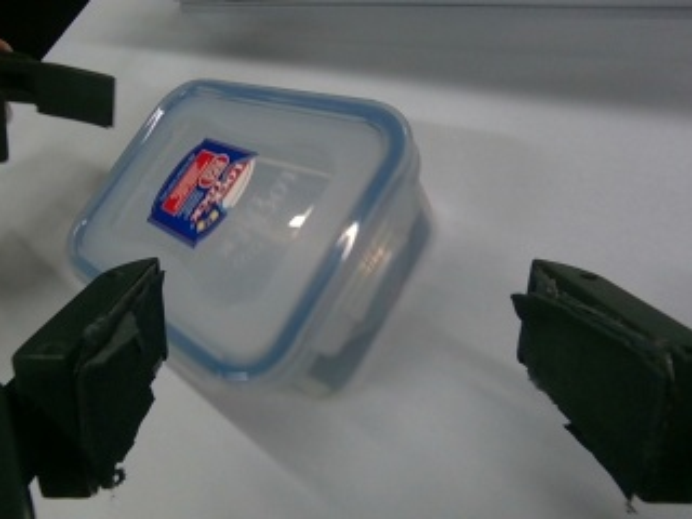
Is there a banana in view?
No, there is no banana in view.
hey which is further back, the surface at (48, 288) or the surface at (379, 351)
The surface at (48, 288)
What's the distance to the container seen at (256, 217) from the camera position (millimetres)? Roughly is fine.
136 millimeters
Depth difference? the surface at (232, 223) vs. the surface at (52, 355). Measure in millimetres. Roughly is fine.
80 millimeters
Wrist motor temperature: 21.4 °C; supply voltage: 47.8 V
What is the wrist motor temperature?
21.4 °C
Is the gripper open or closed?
The gripper is open.
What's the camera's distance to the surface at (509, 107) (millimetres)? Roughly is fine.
180 millimeters
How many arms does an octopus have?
Eight arms
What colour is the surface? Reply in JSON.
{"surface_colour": "white"}
